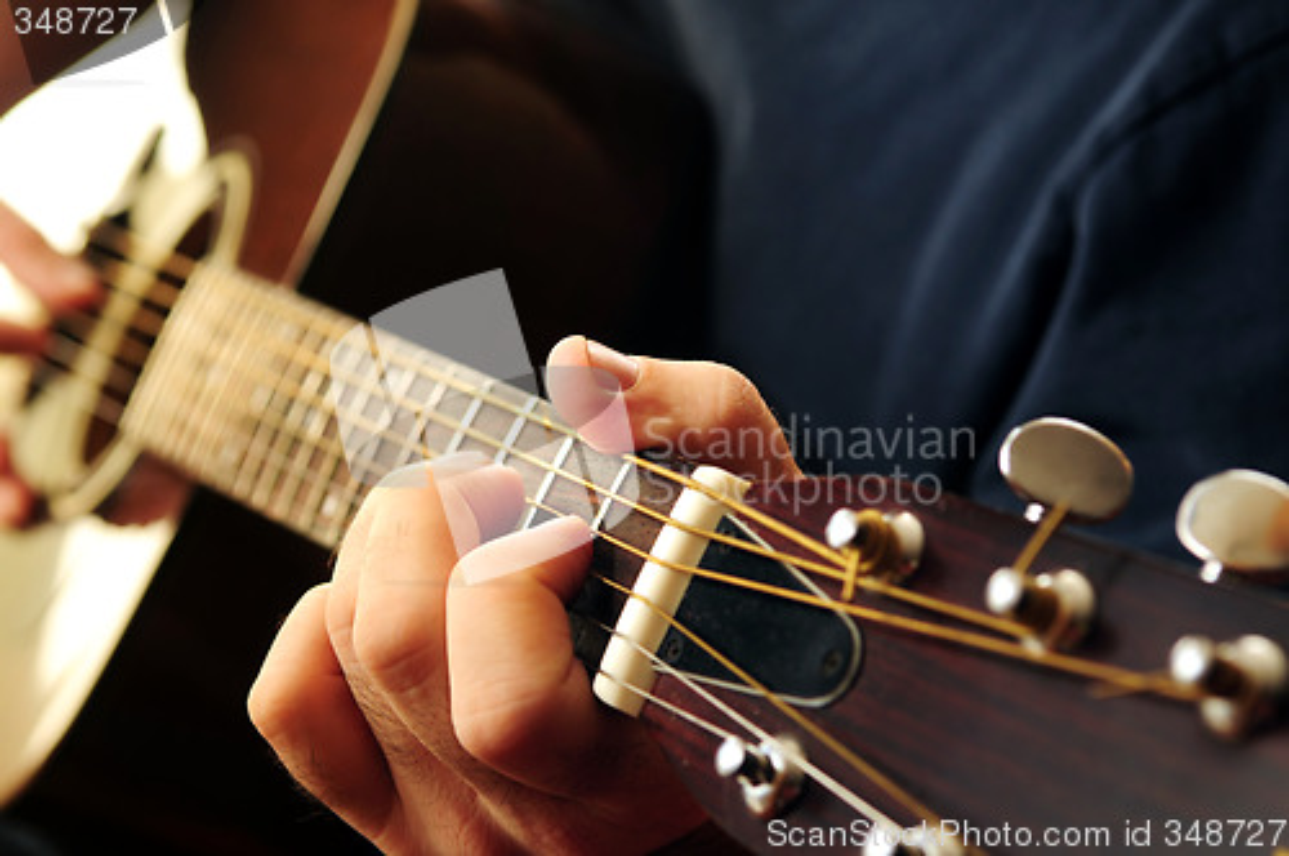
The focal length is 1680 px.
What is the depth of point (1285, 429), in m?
0.399
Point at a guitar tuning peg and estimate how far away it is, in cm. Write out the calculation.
Location: (1053, 498)
Opposite edges: (1037, 645), (1071, 421)
Size in the image = √((1071 − 1037)² + (645 − 421)²) = 227 px
Real size ≈ 3.7 cm
Depth = focal length × real size / size in the image = 1680 × 3.7 / 227 = 27.4 cm
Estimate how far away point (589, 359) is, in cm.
34.5
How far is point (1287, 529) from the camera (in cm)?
25.2
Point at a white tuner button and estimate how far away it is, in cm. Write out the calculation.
Location: (1066, 467)
Opposite edges: (1004, 444), (1130, 493)
Size in the image = √((1130 − 1004)² + (493 − 444)²) = 135 px
Real size ≈ 2.2 cm
Depth = focal length × real size / size in the image = 1680 × 2.2 / 135 = 27.4 cm
